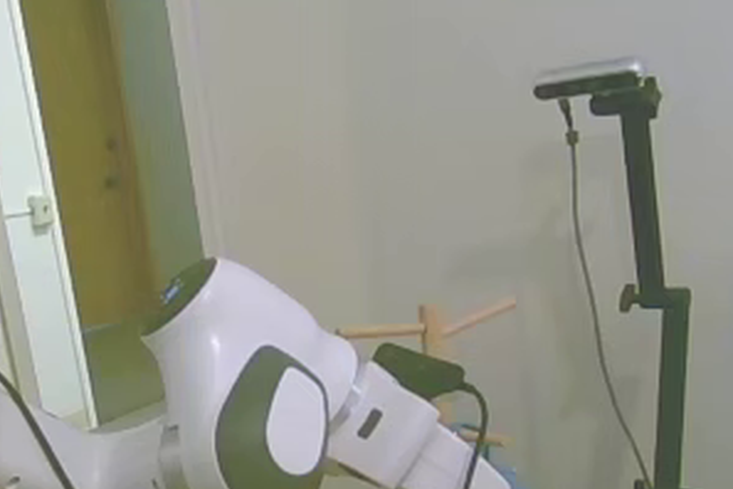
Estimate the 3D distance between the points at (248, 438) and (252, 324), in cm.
8.0
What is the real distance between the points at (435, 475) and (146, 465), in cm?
18.7
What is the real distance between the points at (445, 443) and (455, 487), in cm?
3.0
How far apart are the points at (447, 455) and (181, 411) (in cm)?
17.9
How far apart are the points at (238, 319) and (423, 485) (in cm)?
16.3
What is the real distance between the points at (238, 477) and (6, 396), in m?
0.156
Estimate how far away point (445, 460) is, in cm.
63.5
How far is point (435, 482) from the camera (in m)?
0.634
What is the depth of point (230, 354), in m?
0.597
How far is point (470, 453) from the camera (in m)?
0.638
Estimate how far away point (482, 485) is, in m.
0.643
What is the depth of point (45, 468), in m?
0.614
